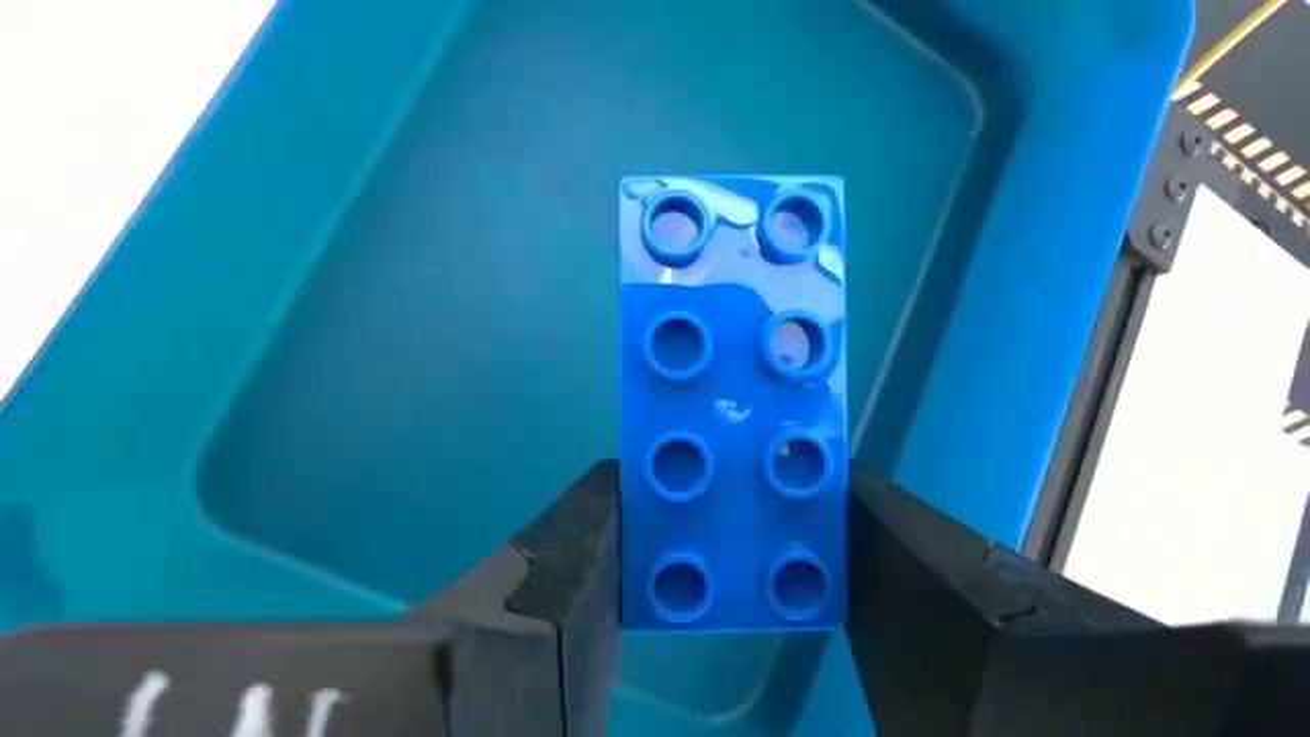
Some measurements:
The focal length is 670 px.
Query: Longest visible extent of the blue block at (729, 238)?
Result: 2.4 inches
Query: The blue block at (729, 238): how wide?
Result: 1.2 inches
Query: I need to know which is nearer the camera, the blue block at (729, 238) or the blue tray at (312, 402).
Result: The blue block
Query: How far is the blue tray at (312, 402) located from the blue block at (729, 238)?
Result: 4.5 inches
